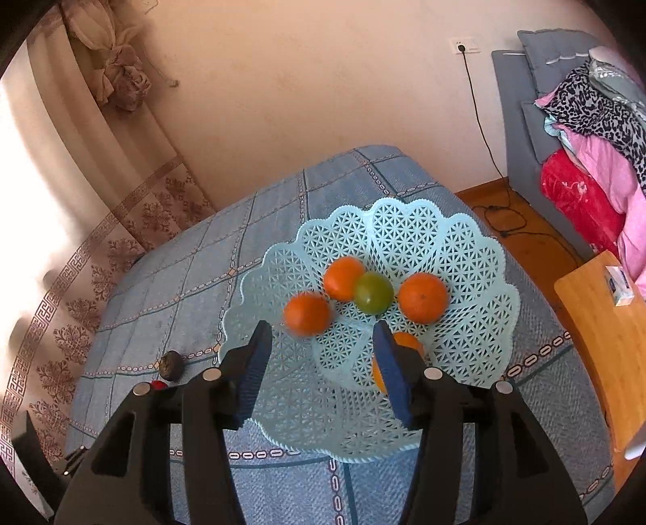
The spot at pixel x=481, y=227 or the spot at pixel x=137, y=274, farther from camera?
spot at pixel x=137, y=274
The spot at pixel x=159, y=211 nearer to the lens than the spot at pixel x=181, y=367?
No.
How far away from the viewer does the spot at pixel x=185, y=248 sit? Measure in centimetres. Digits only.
49.9
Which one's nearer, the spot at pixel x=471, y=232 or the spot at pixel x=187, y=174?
spot at pixel x=471, y=232
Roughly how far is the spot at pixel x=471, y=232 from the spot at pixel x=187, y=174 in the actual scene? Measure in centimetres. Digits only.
125.2
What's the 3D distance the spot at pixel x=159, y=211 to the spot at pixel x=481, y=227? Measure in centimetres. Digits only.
99.1
